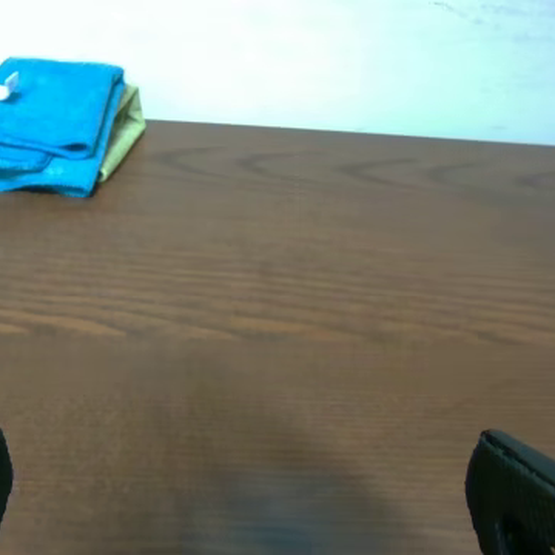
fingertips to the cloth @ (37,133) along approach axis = 375 mm
